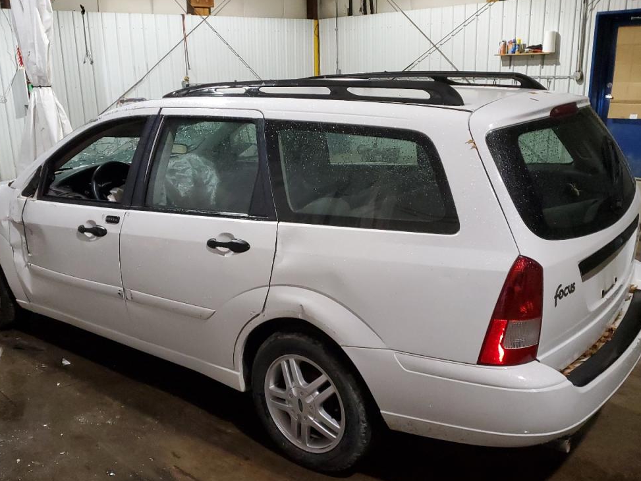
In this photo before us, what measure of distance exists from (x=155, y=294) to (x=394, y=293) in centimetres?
133

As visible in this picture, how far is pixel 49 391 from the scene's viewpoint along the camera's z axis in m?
3.52

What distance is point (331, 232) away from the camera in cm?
250

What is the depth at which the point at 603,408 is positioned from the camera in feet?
10.8

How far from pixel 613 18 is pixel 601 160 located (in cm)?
761

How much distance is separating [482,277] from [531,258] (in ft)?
0.56

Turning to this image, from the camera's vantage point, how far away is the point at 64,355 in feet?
13.1

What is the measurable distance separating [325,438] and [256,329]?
56 cm

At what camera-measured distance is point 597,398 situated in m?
2.35

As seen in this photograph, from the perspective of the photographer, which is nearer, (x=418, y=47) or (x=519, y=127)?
(x=519, y=127)

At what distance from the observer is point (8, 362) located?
3911mm

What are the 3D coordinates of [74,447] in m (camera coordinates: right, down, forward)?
(-1.19, 1.00, 2.98)

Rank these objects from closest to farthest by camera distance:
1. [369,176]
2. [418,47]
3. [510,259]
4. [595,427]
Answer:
1. [510,259]
2. [369,176]
3. [595,427]
4. [418,47]

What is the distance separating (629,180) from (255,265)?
1.79 m

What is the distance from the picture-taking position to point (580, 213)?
246 centimetres

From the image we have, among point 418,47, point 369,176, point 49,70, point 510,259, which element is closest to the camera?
point 510,259

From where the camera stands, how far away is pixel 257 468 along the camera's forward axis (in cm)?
280

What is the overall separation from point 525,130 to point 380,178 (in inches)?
22.2

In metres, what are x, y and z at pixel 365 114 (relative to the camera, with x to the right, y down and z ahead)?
(0.18, -0.49, 2.52)

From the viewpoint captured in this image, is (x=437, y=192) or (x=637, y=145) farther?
(x=637, y=145)

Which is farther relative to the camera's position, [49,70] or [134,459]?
[49,70]

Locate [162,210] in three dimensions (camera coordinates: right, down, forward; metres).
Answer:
(-0.77, -0.14, 3.06)

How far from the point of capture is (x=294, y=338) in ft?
8.62
